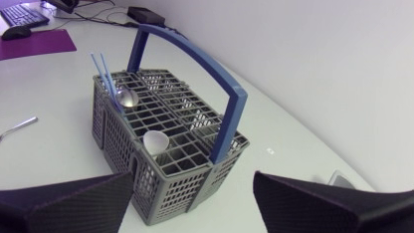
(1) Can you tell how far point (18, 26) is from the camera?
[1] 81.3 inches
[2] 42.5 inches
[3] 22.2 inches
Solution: 3
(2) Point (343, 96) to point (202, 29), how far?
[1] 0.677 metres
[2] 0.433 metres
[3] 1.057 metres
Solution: 1
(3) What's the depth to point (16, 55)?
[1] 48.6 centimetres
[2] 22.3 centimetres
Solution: 1
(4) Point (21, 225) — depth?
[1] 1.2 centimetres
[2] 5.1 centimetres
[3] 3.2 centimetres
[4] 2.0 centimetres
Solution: 3
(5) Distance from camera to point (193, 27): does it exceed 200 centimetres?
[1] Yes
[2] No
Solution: 2
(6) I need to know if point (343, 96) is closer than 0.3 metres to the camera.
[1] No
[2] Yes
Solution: 1
